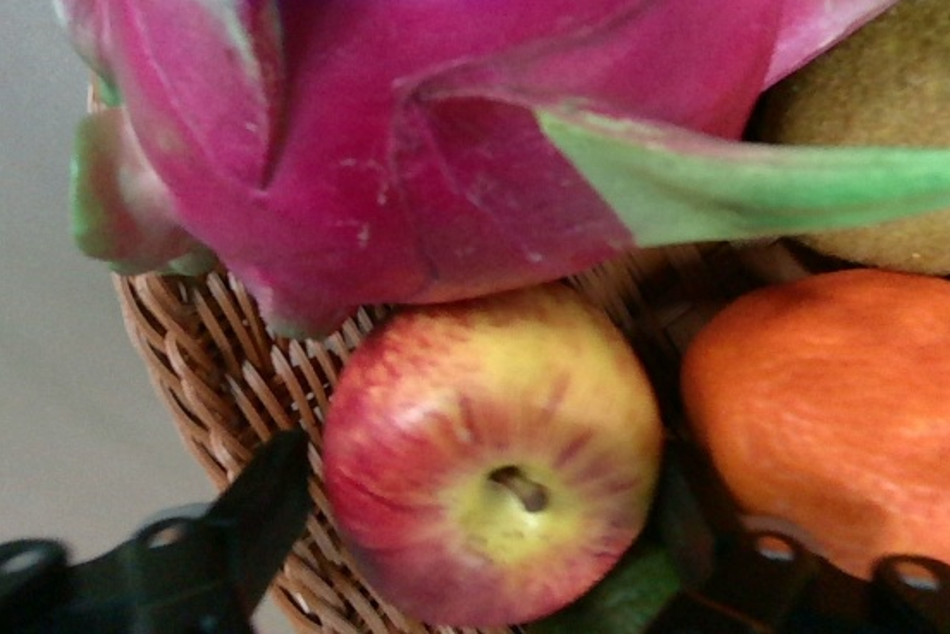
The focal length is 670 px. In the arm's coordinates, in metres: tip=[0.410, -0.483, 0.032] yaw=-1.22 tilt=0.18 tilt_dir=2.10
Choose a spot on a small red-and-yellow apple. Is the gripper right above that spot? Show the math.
Small red-and-yellow apple: at (489, 453)
Spot straight below the gripper: (485, 480)
Error right in the image: about 0.012 m
Error up in the image: about 0.027 m
Image right, in the arm's axes = (cos(yaw), sin(yaw)) = (cos(-1.22), sin(-1.22)) = (0.344, -0.939)
Image up, in the arm's axes = (-sin(yaw), cos(yaw)) = (0.939, 0.344)
Move = error right * image right + error up * image up = 0.012 * (0.344, -0.939) + 0.027 * (0.939, 0.344) = (0.029, -0.002) m
New position = tip + move = (0.410, -0.483) + (0.029, -0.002) = (0.439, -0.485) m
Length of the move = sqrt(0.029^2 + (-0.002)^2) = 0.029 m
Lined up (within 0.02 m)? 0.029 >= 0.02, so no
